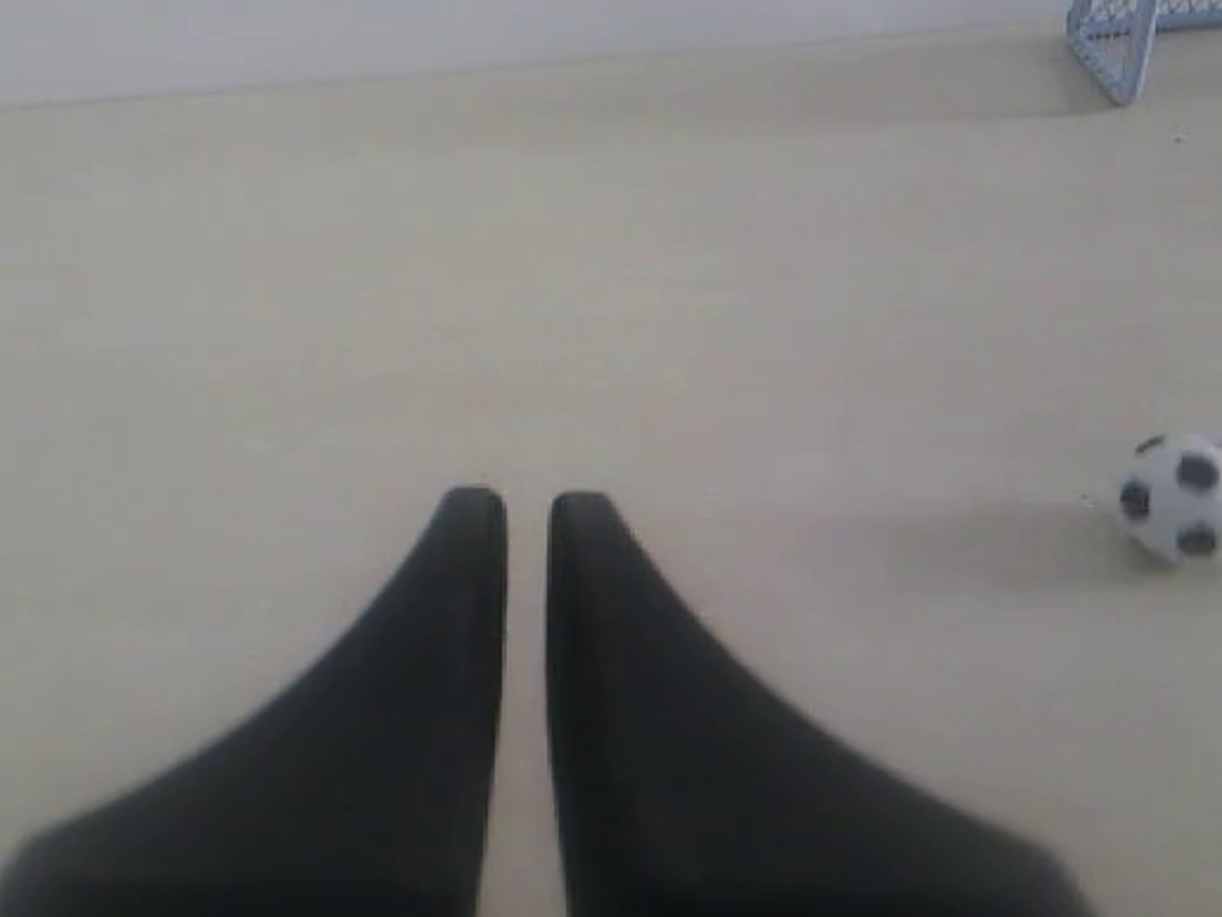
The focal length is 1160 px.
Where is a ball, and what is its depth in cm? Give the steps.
Pixel: (1190, 498)
Edge pixels: (1158, 559), (1216, 443)
Span in the image = √((1216 - 1158)² + (559 - 443)²) = 130 px
Real span ≈ 3.6 cm
Distance = focal length · real span / span in the image = 1160 · 3.6 / 130 = 32.1 cm
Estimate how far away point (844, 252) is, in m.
0.481
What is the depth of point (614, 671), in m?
0.085
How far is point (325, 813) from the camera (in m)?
0.061
